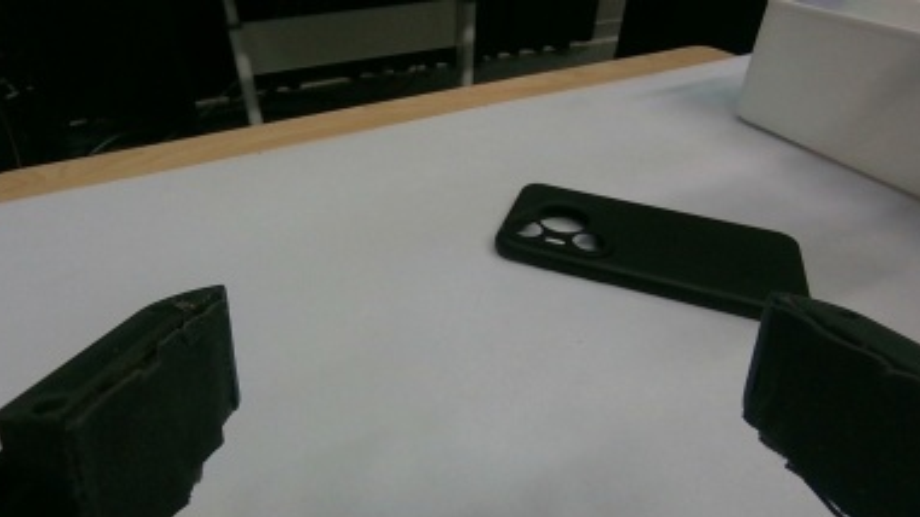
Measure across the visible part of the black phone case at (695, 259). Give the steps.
Real size ≈ 16.2 cm
Edges: (505, 217), (805, 284)
Size in the image = √((805 - 505)² + (284 - 217)²) = 307 px
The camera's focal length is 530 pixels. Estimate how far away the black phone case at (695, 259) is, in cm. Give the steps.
Distance = focal length · real size / size in the image = 530 · 16.2 / 307 = 28.0 cm
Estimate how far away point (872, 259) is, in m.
0.303
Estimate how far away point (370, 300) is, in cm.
27.0
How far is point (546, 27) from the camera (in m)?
2.423
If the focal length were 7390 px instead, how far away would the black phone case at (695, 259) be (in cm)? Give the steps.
Distance = focal length · real size / size in the image = 7390 · 16.2 / 307 = 390.0 cm
